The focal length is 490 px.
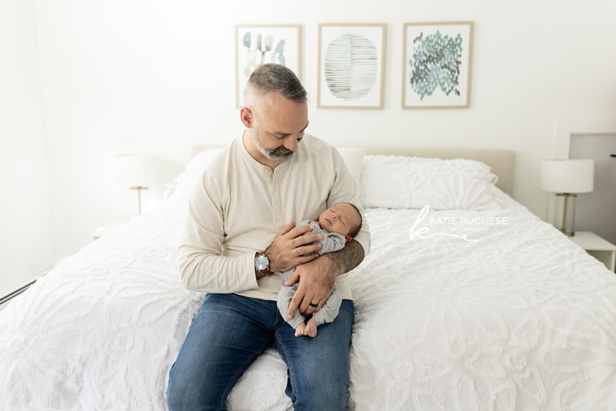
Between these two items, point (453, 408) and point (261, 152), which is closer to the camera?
point (453, 408)

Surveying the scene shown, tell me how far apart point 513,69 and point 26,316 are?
9.75 feet

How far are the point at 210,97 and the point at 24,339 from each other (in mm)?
2314

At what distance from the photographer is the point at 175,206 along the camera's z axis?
2664 millimetres

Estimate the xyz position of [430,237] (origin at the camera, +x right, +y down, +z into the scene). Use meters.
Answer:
(0.54, 0.14, 2.17)

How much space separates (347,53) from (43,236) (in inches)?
95.8

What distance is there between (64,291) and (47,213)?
2.35 metres

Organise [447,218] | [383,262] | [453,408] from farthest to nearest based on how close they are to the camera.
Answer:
1. [447,218]
2. [383,262]
3. [453,408]

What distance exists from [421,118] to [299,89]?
6.80 feet

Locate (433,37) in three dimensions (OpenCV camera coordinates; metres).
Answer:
(0.80, -1.07, 3.15)

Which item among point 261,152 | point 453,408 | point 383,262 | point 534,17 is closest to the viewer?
point 453,408

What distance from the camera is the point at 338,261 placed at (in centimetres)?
140

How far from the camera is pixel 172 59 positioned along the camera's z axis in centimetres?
333

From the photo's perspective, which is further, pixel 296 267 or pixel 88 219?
pixel 88 219

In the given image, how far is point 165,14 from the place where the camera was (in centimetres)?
329

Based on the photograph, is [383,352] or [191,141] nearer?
[383,352]

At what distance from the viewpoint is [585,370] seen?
127 cm

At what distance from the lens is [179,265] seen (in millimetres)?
1414

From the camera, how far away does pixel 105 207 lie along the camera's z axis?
3535 millimetres

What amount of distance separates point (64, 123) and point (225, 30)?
130 cm

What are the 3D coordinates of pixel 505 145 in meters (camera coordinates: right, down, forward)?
(1.29, -0.39, 3.23)

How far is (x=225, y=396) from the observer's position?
4.02 ft

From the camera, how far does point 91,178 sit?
3494mm
